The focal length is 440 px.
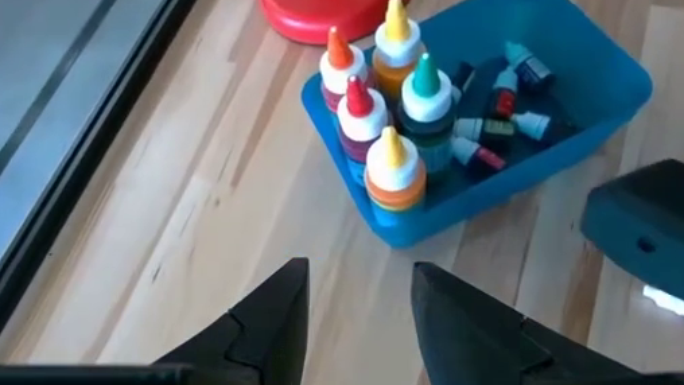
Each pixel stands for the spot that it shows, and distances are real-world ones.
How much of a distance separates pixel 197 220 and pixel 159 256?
4.1 centimetres

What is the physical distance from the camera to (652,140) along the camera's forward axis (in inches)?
12.23

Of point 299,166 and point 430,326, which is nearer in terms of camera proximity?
point 430,326

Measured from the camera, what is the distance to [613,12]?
1.181 feet

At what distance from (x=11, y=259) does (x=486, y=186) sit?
0.375 meters

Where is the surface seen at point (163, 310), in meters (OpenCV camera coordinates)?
(-0.136, 0.089, 0.323)

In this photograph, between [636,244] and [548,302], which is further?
[548,302]

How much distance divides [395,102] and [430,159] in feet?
0.143

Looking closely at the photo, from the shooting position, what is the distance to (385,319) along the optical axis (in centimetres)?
29.3

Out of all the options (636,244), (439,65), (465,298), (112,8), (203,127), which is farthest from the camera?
(112,8)

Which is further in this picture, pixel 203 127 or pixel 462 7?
pixel 203 127

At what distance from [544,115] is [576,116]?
0.022 m

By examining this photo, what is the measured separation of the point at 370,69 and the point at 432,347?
0.703 feet

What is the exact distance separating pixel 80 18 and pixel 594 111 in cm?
215.1

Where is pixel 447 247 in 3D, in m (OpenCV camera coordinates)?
(0.073, 0.038, 0.305)

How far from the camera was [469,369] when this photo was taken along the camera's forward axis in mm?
75

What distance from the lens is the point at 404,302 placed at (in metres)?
0.295

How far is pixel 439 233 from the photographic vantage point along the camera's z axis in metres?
0.309

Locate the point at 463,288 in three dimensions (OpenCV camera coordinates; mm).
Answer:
(24, 19, 88)

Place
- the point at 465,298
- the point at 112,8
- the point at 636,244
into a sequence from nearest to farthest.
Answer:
the point at 465,298, the point at 636,244, the point at 112,8

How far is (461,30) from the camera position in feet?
1.053

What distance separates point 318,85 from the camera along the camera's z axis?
29.3 cm

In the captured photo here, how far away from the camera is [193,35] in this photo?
43.7cm
